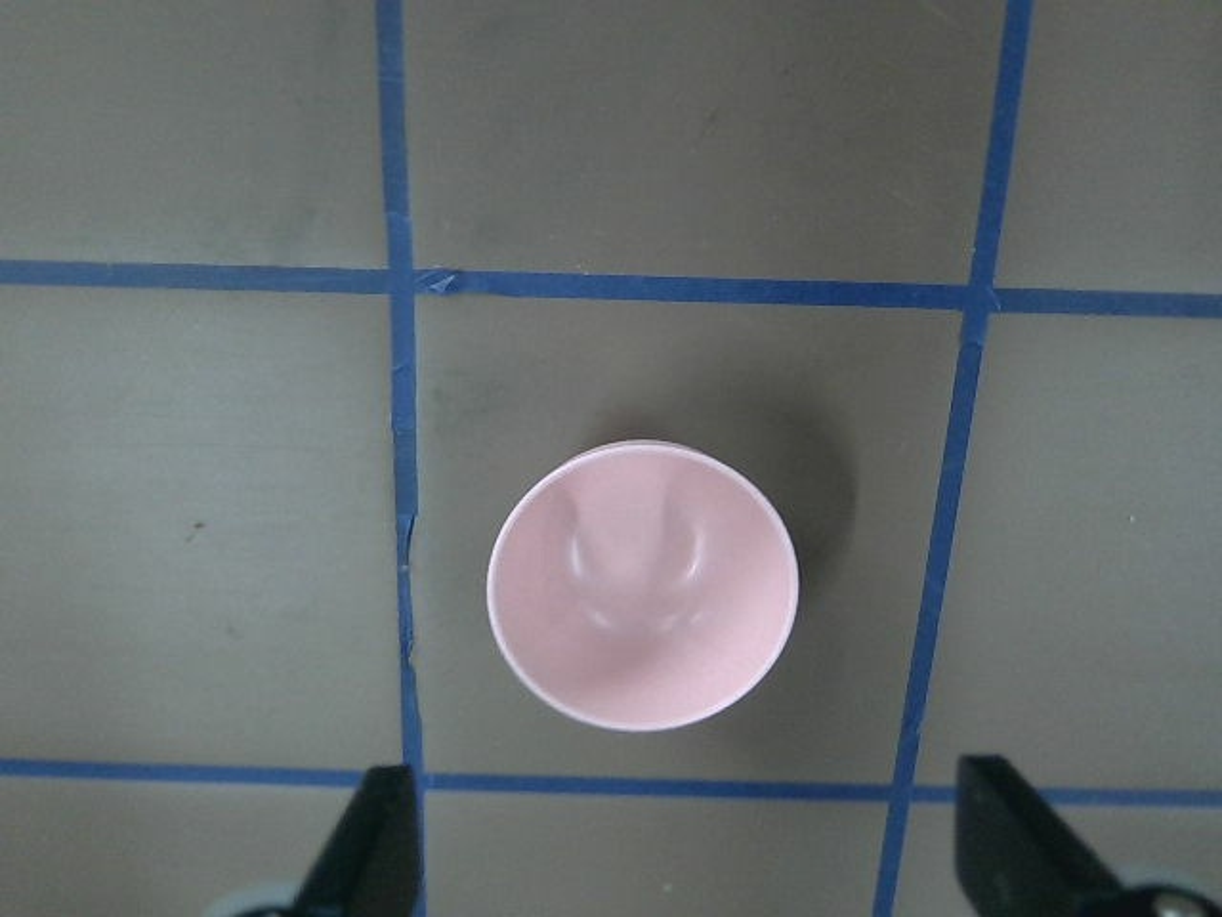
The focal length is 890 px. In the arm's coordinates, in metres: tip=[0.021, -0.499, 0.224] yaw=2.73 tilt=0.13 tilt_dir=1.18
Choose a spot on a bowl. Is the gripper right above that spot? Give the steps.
Bowl: pixel (642, 568)
Spot straight below the gripper: (644, 477)
Offset right in the picture ≈ -0.001 m
Offset up in the picture ≈ -0.042 m
Picture right, in the arm's axes = (cos(yaw), sin(yaw)) = (cos(2.73), sin(2.73)) = (-0.916, 0.400)
Picture up, in the arm's axes = (-sin(yaw), cos(yaw)) = (-0.400, -0.916)
Move = offset right * picture right + offset up * picture up = -0.001 * (-0.916, 0.400) + (-0.042) * (-0.400, -0.916) = (0.018, 0.038) m
Target = tip + move = (0.021, -0.499) + (0.018, 0.038) = (0.039, -0.461) m
Distance to move = sqrt(0.018^2 + 0.038^2) = 0.042 m
Lined up (within 0.02 m)? 0.042 >= 0.02, so no
